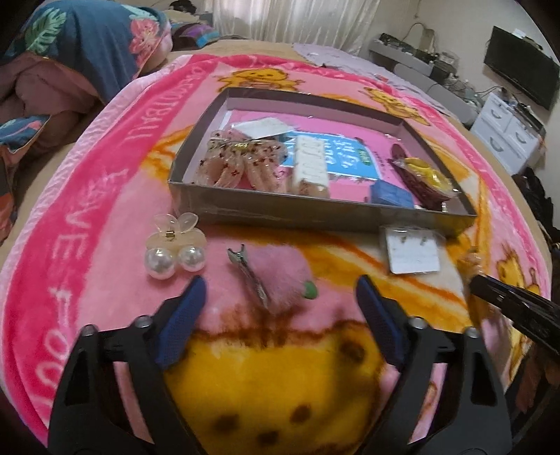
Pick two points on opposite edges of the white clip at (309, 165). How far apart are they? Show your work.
Real span ~ 2.6 cm
Edges: (293, 164), (327, 168)
Apparent span = sqrt((327 - 293)**2 + (168 - 164)**2) = 34 px
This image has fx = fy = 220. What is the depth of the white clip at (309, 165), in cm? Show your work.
Distance = focal length * real span / apparent span = 220 * 2.6 / 34 = 16.8 cm
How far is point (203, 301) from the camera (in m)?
0.108
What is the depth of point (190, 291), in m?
0.097
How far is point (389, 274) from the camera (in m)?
0.151
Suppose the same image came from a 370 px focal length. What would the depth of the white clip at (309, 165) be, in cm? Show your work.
Distance = focal length * real span / apparent span = 370 * 2.6 / 34 = 28.3 cm
